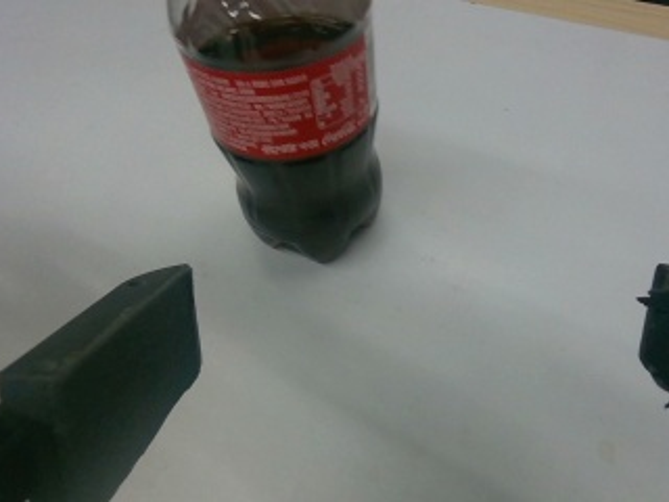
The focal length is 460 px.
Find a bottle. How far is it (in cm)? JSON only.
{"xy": [277, 55], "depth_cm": 12.6}
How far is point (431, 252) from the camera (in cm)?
21.4
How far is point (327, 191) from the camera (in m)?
0.168
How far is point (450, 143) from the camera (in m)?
0.261
